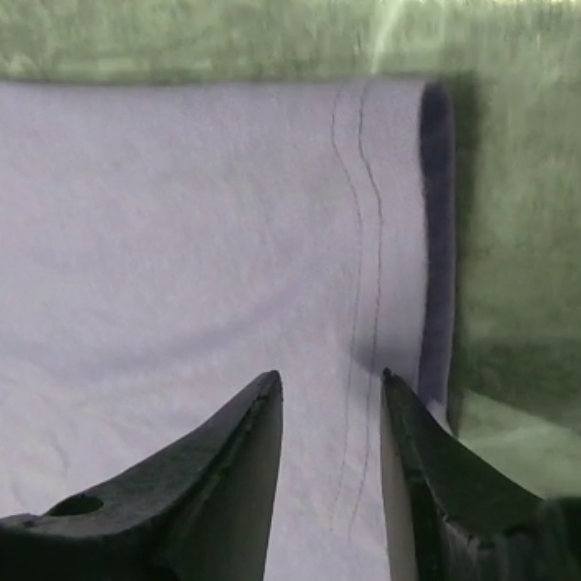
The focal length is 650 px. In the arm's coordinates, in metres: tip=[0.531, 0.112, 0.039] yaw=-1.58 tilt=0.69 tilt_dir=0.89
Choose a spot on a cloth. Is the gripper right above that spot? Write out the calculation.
Cloth: pixel (60, 269)
Where the gripper would land: (370, 354)
Offset right in the image ≈ -0.128 m
Offset up in the image ≈ -0.006 m (measured in the arm's xy plane; from this camera angle, the point appears above the landing spot)
Image right, in the arm's axes = (cos(yaw), sin(yaw)) = (cos(-1.58), sin(-1.58)) = (-0.009, -1.000)
Image up, in the arm's axes = (-sin(yaw), cos(yaw)) = (1.000, -0.009)
Move = offset right × image right + offset up × image up = -0.128 × (-0.009, -1.000) + (-0.006) × (1.000, -0.009) = (-0.005, 0.128) m
Target = tip + move = (0.531, 0.112) + (-0.005, 0.128) = (0.526, 0.240) m
Length of the move = √((-0.005)² + 0.128²) = 0.128 m
Lined up (within 0.02 m)? 0.128 ≥ 0.02, so no
